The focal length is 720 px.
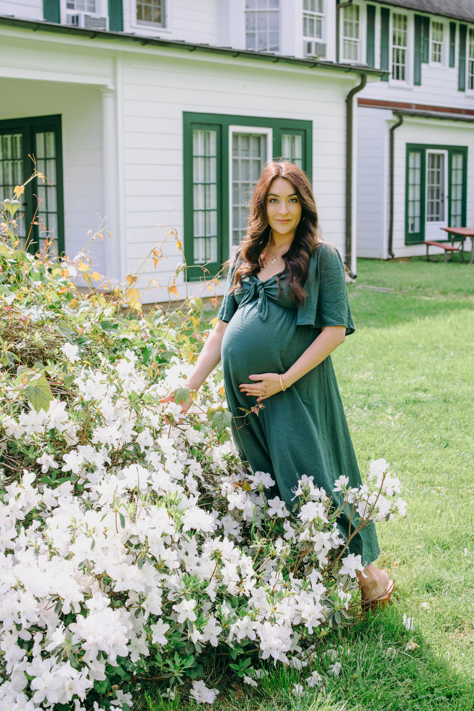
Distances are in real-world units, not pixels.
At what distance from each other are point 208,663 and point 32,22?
7276 mm

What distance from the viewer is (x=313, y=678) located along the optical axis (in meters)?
2.47

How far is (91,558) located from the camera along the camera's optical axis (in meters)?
2.05

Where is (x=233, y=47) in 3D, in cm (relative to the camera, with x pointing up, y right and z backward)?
(530, -7, -1247)

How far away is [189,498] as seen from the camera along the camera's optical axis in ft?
9.36

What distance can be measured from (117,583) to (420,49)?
65.6ft

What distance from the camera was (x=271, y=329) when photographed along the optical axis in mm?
2803

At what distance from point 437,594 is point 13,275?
2.38m

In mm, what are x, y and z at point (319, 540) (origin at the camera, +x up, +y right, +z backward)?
(-662, 297, -2600)

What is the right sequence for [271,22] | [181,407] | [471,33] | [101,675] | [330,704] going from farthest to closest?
[471,33] > [271,22] > [181,407] > [330,704] > [101,675]

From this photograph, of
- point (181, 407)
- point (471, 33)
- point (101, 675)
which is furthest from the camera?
point (471, 33)

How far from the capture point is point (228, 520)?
2820mm

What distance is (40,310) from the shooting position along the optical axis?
3068 mm

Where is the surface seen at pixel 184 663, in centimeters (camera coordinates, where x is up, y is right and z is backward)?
(-95, -16, -224)

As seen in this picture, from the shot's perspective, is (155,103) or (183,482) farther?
(155,103)

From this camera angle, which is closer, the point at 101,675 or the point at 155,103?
the point at 101,675

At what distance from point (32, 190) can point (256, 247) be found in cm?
898

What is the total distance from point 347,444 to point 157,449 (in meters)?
0.78

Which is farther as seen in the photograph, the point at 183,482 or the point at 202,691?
the point at 183,482

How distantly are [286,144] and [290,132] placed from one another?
198 millimetres

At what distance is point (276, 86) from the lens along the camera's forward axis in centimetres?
1125

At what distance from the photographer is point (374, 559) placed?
297 centimetres

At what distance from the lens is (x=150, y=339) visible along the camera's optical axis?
3.37 meters
